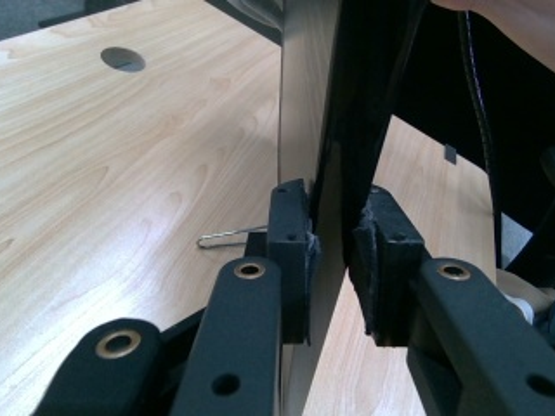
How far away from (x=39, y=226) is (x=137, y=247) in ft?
0.233

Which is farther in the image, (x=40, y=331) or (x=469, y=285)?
(x=40, y=331)

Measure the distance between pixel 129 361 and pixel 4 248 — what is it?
26.6 centimetres

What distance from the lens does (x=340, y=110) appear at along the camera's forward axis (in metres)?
0.074

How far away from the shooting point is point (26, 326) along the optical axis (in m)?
0.239

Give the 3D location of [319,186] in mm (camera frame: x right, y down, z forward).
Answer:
(10, -5, 87)

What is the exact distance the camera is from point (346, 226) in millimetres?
90

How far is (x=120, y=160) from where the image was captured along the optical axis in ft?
1.147

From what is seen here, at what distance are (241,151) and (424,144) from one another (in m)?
0.320

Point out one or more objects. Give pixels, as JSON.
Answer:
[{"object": "board", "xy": [304, 96]}, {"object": "bent metal wire", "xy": [228, 236]}]

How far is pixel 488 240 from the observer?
19.12 inches

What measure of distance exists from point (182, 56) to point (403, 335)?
1.623ft

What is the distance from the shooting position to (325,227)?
92 mm

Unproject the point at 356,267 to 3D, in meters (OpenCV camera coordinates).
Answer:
(0.019, 0.014, 0.090)

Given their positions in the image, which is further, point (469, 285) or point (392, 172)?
point (392, 172)

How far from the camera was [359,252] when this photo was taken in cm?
8.6

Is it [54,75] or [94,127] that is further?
[54,75]

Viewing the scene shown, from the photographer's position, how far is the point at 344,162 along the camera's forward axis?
8.1cm
